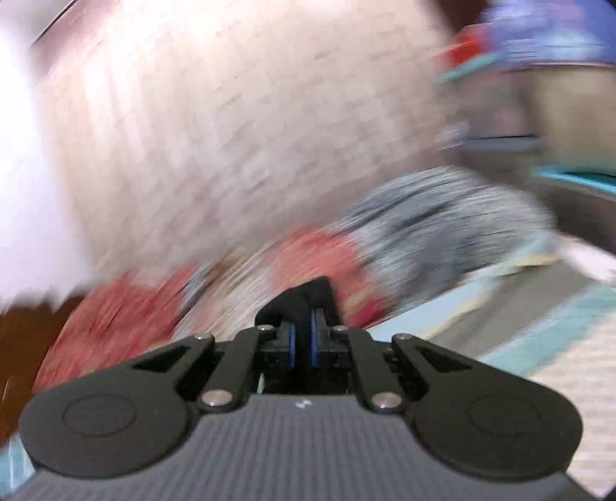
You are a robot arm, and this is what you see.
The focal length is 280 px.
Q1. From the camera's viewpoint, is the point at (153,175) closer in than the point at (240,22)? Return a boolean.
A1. False

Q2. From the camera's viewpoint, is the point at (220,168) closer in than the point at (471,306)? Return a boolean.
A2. False

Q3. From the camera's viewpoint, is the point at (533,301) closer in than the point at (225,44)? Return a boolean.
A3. True

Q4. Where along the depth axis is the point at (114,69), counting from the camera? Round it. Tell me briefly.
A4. Looks like 107 cm.

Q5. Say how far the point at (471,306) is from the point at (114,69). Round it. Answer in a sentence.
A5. They're about 179 cm apart.

